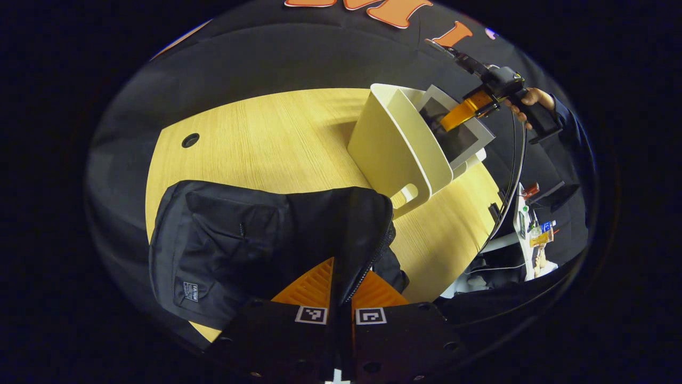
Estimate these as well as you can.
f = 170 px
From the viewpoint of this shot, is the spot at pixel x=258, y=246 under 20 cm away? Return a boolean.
false
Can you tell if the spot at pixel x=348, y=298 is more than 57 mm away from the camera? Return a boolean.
true
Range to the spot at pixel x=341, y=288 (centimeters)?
About 9.5 cm.
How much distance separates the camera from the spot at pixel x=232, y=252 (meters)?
The camera is 0.239 m from the spot at pixel x=232, y=252.
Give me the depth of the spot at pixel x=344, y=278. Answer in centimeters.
Approximately 10.5 cm.
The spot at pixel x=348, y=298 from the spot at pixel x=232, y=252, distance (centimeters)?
I'd say 25.1 cm.
